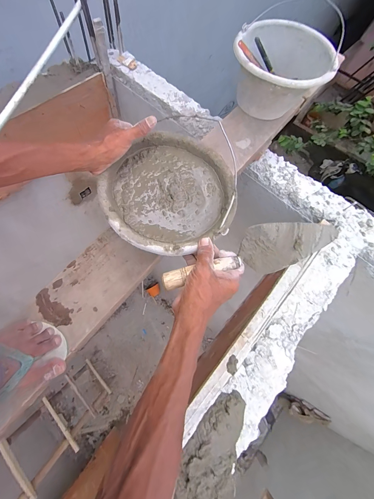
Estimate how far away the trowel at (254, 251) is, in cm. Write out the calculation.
Edge pixels: (163, 273), (324, 246)
Physical span ≈ 27.9 cm
Apparent span = √((324 − 163)² + (273 − 246)²) = 163 px
Focal length ≈ 240 px
Depth = focal length × physical span / apparent span = 240 × 27.9 / 163 = 41.1 cm
